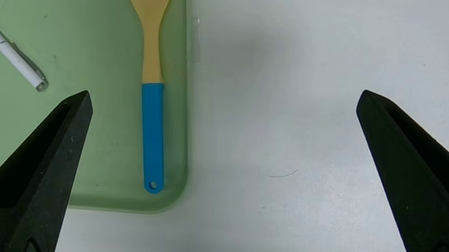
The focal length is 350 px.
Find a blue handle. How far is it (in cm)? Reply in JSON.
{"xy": [153, 88], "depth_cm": 24.2}
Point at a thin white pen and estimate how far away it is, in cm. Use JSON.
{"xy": [33, 76], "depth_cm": 26.4}
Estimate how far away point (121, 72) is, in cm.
26.0
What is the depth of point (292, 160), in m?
0.247
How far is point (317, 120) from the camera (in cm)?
24.1
